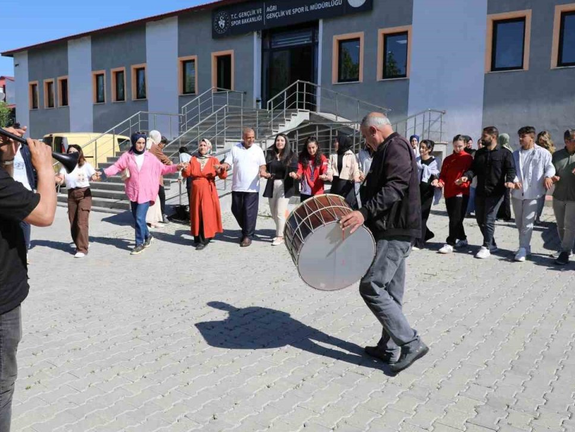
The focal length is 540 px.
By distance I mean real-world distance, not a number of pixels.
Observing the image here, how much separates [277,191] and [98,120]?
19.3m

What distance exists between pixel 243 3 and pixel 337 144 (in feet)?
41.0

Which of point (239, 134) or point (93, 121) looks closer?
point (239, 134)

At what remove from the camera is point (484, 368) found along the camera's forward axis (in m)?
4.27

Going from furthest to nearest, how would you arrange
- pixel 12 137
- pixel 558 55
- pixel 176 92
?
pixel 176 92, pixel 558 55, pixel 12 137

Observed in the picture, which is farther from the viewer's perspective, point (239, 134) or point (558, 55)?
point (239, 134)

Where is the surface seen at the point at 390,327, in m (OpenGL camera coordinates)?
(0.76, -0.83, -4.07)

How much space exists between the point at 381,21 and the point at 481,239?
930 cm

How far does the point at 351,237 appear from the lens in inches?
152

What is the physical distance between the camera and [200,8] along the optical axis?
20.8 m

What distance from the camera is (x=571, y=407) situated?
366 centimetres

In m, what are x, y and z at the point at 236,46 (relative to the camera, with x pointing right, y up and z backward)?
(-1.93, 6.35, -20.38)

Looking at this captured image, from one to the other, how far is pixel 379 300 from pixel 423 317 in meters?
1.66

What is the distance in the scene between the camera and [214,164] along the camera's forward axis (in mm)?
9039

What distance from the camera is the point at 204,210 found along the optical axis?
353 inches

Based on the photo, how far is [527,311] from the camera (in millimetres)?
5797

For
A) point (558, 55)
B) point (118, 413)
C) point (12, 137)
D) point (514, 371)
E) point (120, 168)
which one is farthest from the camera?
point (558, 55)

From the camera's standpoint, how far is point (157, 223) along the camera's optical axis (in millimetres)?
11191

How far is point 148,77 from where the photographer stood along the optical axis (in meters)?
23.3

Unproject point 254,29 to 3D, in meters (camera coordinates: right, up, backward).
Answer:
(-1.21, 6.72, -19.63)

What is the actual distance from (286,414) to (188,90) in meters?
20.4

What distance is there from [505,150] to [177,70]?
16827 millimetres

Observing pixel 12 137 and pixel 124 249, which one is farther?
pixel 124 249
